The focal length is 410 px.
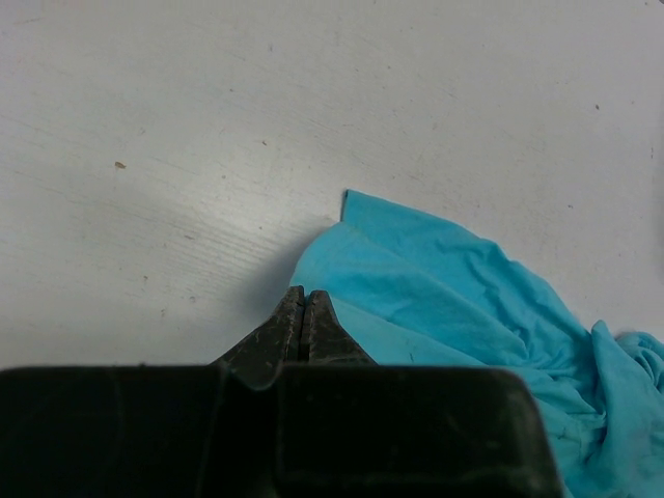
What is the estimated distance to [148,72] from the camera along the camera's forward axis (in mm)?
294

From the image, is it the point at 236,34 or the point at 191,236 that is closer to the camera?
the point at 191,236

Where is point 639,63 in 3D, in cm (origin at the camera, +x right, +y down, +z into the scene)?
(41.8, -25.1, 53.4)

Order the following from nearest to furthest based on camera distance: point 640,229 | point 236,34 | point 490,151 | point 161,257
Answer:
point 161,257 → point 236,34 → point 490,151 → point 640,229

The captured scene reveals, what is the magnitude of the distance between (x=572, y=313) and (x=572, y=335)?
0.038 m

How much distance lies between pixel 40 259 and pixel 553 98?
52.2 cm

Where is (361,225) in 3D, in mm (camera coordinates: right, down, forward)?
(32, -23, 345)

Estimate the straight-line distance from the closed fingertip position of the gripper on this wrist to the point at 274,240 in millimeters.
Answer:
174

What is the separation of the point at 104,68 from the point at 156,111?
0.043 m

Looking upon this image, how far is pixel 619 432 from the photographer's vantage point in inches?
14.60

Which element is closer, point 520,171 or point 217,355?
point 217,355

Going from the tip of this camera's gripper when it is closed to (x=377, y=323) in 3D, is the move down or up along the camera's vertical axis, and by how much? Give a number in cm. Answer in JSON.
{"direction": "down", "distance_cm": 3.7}

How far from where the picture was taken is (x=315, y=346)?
0.092 metres

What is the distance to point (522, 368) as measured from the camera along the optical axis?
1.247 feet

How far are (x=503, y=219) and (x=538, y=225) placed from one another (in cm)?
5.0

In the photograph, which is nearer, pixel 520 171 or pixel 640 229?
pixel 520 171

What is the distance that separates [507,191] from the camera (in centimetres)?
42.0

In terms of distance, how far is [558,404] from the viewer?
1.240ft

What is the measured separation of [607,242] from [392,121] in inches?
12.15

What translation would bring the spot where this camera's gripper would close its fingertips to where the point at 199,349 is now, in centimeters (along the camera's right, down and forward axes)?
(-8.3, 5.2, 14.0)

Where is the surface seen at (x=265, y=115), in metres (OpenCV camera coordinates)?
(-0.047, -0.110, 0.325)

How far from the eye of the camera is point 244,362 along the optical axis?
0.268 feet

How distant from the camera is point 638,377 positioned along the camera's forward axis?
396 millimetres

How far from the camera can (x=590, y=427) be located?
0.379 m

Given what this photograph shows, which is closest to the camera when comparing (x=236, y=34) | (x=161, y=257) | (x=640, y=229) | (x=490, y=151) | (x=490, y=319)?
(x=161, y=257)

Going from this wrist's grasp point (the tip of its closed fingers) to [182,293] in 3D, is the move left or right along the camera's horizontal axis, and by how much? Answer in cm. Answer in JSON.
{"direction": "left", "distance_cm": 9.5}

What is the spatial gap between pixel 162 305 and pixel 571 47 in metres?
0.536
